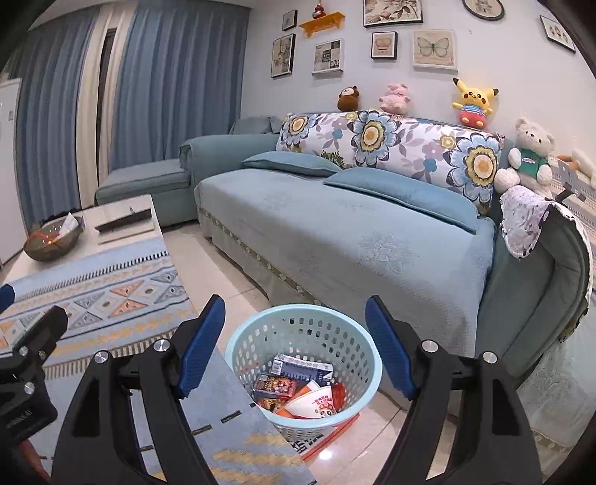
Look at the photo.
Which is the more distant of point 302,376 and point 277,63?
Point 277,63.
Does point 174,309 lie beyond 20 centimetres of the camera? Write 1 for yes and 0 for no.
1
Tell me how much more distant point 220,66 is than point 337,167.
Roughly 80.1 centimetres.
